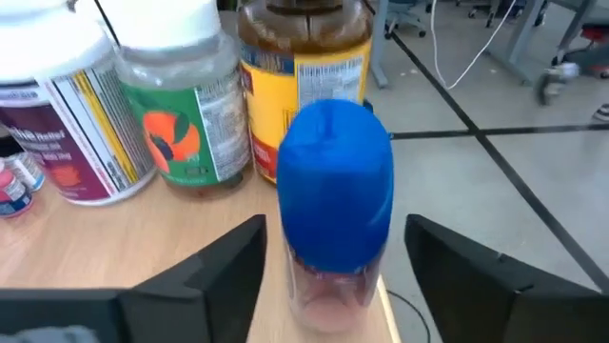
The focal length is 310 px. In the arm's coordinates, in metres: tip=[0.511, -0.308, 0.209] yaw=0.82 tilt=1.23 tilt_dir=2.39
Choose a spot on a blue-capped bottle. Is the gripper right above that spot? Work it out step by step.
Blue-capped bottle: pixel (333, 191)
Where the gripper would land: (335, 225)
Error right in the picture ~ -0.002 m
Error up in the picture ~ -0.009 m (as if seen from straight overhead; perspective puts the point's pixel above the landing spot)
Picture right, in the arm's axes = (cos(yaw), sin(yaw)) = (cos(0.82), sin(0.82)) = (0.682, 0.731)
Picture up, in the arm's axes = (-sin(yaw), cos(yaw)) = (-0.731, 0.682)
Move = error right * picture right + error up * picture up = -0.002 * (0.682, 0.731) + (-0.009) * (-0.731, 0.682) = (0.005, -0.008) m
New position = tip + move = (0.511, -0.308) + (0.005, -0.008) = (0.516, -0.316) m
Length of the move = sqrt(0.005**2 + (-0.008)**2) = 0.009 m
Lined up (within 0.02 m)? 0.009 < 0.02, so yes
